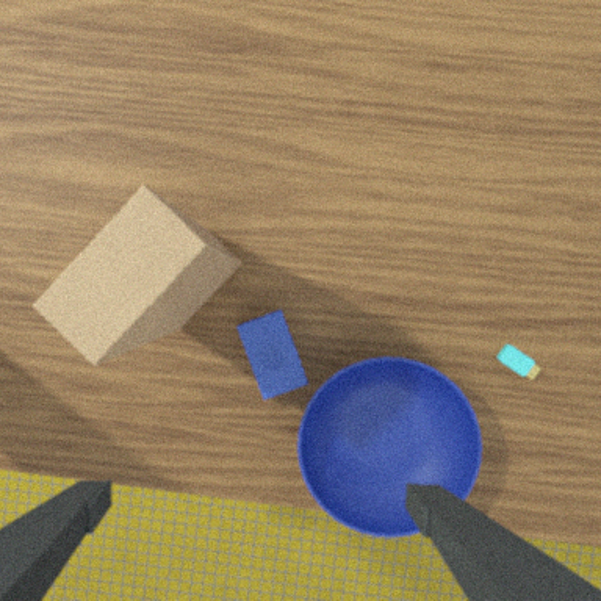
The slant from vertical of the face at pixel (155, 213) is 89°.
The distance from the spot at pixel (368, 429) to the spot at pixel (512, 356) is 163 millimetres.
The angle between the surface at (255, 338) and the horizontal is 1°.
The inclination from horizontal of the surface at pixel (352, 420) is 1°.
